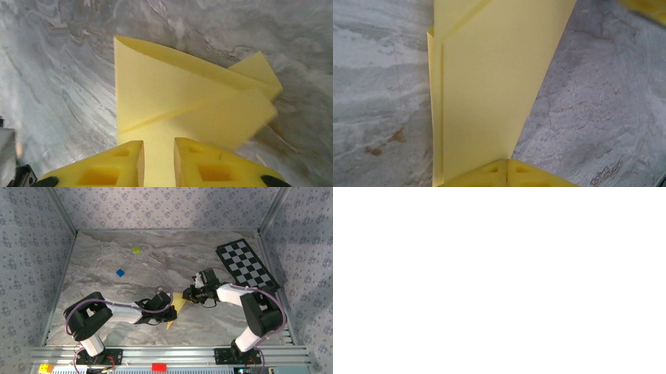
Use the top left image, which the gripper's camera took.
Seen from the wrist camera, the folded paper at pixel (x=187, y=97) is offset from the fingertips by 0.5 inches right.
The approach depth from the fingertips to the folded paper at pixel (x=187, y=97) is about 1.1 inches.
